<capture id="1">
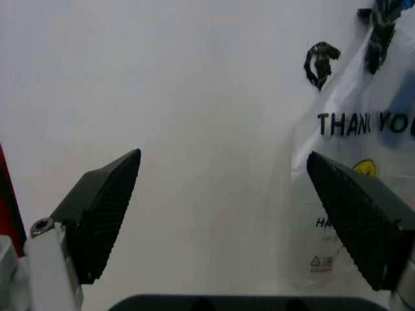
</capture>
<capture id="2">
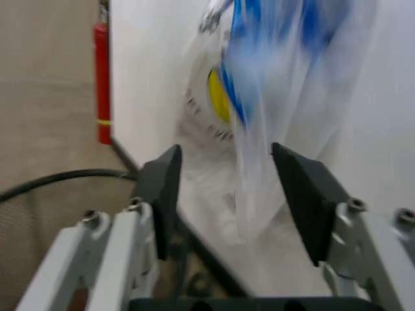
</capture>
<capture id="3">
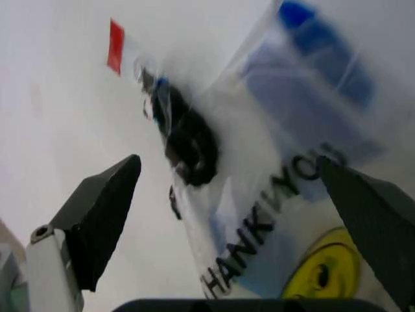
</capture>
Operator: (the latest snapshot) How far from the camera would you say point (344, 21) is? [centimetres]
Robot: 27.7 centimeters.
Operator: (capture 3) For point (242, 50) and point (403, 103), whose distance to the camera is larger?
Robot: Point (242, 50).
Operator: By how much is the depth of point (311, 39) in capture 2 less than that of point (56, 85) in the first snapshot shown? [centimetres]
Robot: 14.1 centimeters.
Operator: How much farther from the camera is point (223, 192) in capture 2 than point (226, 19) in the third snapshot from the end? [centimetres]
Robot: 6.8 centimeters.
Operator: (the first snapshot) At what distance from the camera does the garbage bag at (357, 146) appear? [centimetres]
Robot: 40.8 centimeters.
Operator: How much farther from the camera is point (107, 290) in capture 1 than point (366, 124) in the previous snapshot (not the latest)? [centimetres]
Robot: 25.7 centimeters.
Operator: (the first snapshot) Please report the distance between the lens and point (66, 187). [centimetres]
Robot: 47.6 centimeters.
